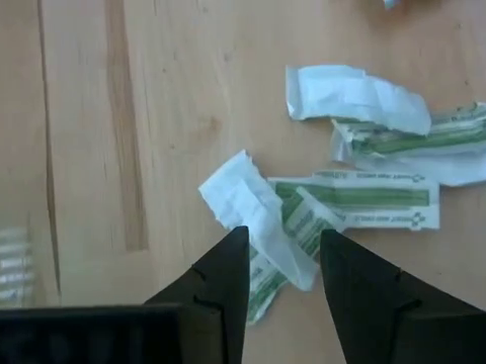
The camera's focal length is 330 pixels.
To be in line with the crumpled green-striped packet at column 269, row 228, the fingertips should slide 0.6 cm left.
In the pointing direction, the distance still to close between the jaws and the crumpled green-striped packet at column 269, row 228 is 1.2 cm.
